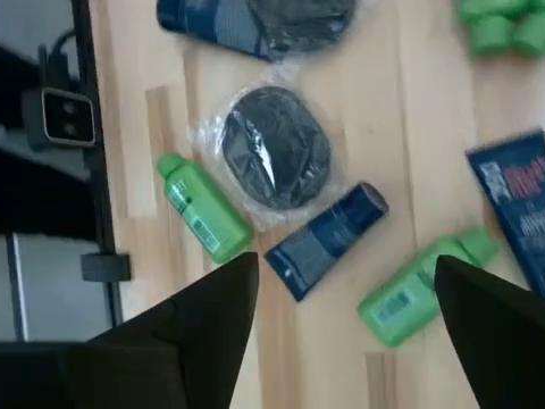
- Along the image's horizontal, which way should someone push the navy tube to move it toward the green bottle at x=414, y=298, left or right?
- Right
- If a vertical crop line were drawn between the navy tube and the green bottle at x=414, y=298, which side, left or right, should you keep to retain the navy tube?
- Left
